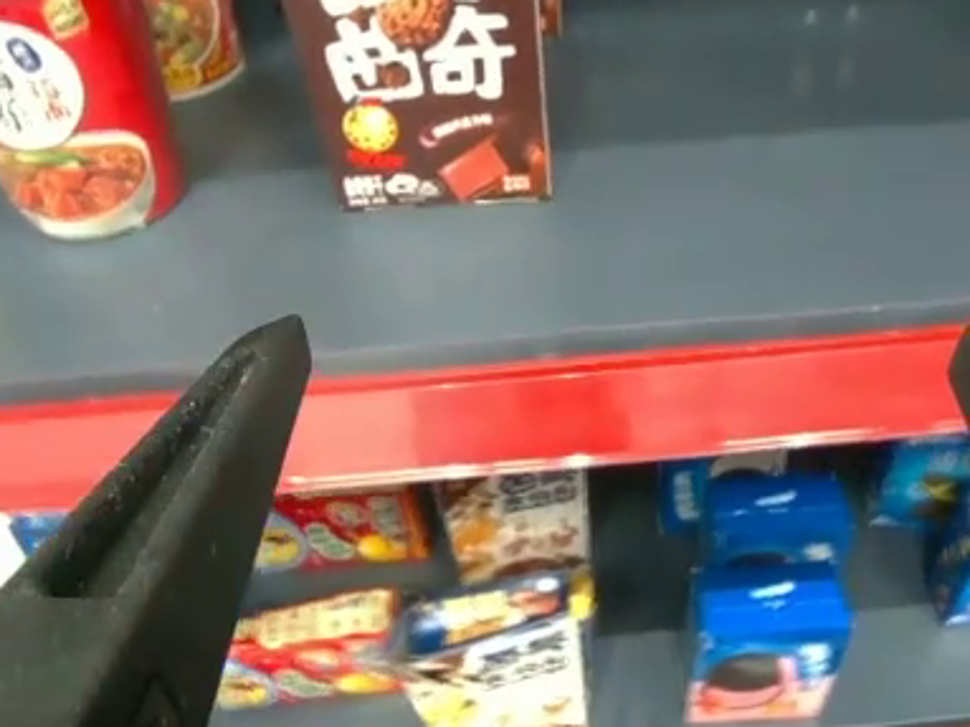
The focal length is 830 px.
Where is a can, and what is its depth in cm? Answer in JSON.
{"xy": [3, 13], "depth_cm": 26.2}
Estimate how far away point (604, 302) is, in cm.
28.1
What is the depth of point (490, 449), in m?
0.274
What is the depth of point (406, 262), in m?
0.298
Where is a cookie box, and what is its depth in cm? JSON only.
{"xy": [771, 611], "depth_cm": 51.1}
